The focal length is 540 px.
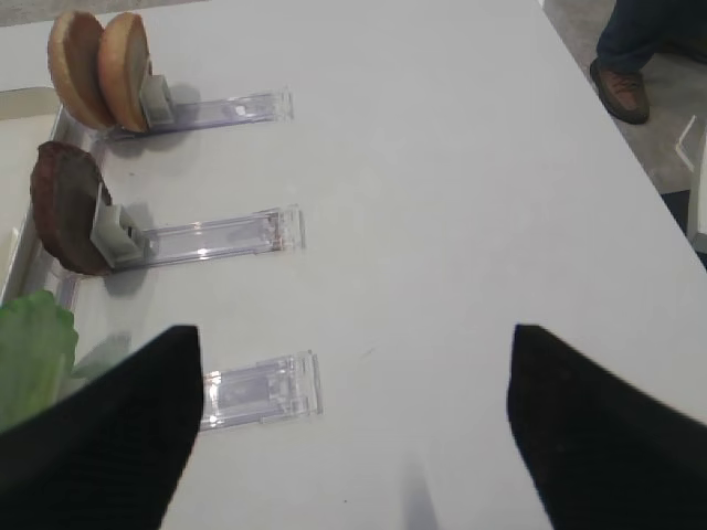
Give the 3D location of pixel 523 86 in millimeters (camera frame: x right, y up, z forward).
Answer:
(154, 149, 501)

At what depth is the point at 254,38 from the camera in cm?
56.9

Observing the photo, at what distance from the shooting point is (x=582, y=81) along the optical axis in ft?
1.644

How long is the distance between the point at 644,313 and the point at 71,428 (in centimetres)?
36.3

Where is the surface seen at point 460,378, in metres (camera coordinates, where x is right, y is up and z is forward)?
(0.064, -0.081, 0.335)

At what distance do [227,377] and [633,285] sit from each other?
0.911 feet

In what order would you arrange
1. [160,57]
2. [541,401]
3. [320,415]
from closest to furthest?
[541,401] < [320,415] < [160,57]

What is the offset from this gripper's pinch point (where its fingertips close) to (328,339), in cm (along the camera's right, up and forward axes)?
(-1.8, -3.5, 23.2)

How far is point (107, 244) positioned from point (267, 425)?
0.171m

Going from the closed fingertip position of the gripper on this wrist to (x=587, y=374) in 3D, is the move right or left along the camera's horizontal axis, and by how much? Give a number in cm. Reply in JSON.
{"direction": "right", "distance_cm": 4.0}

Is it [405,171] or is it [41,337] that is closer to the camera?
[41,337]

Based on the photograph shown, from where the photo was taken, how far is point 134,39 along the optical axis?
0.431 meters

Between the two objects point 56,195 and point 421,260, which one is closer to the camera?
point 56,195

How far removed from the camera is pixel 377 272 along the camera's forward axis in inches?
15.15

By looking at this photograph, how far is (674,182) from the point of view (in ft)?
4.659

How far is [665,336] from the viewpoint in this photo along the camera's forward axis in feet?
1.138

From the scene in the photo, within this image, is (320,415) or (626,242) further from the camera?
(626,242)

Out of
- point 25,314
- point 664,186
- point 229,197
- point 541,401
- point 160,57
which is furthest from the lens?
point 664,186

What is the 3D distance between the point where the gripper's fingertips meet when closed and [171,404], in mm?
40

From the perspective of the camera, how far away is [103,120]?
437 mm

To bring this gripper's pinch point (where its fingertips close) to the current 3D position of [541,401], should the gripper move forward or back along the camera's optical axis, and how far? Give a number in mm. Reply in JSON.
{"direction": "back", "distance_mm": 19}

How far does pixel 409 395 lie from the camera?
12.97 inches

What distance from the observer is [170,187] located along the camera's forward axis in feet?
1.461

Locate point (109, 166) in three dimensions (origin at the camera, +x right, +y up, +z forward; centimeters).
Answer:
(-21.0, 7.0, 46.3)

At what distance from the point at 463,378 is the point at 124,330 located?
8.91 inches

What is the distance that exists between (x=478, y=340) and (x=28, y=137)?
0.435 meters

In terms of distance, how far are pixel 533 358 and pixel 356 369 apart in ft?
0.801
